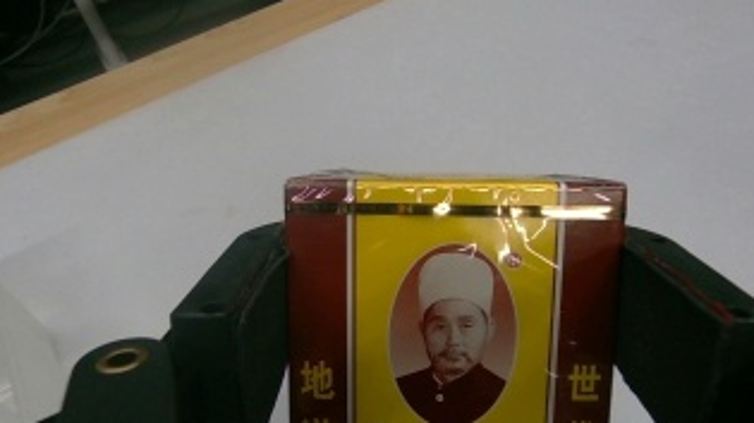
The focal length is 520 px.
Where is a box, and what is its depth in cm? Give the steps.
Pixel: (451, 271)
Edges: (290, 344), (611, 344)
Apparent size = 611 - 290 = 321 px
Real size ≈ 5.3 cm
Distance = focal length × real size / apparent size = 520 × 5.3 / 321 = 8.6 cm
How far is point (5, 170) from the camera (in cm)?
30.7
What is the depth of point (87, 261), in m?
0.264
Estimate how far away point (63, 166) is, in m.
0.308
